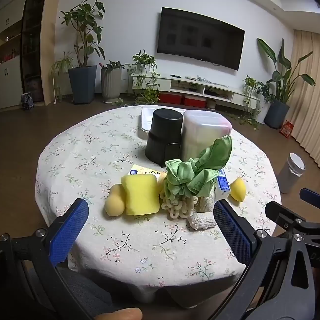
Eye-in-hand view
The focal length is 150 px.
Q: Which is nearer to the camera, would you say: the translucent lidded bin at <203, 135> or the green cloth at <197, 176>?
A: The green cloth is closer.
Q: Am I right that the black container at <165, 135> is wider than 59 mm? True or false?
A: True.
Q: What would a ruler say the black container at <165, 135> is, lengthwise? (Unit: mm)
A: 138 mm, roughly.
Q: From where this photo was taken, how far away is the floral cloth at <141, 248>? (Unit: mm)
A: Its depth is about 201 mm.
Q: which of the beige knotted scrubber at <177, 205> and the black container at <165, 135> does the camera see from farther away
A: The black container is further.
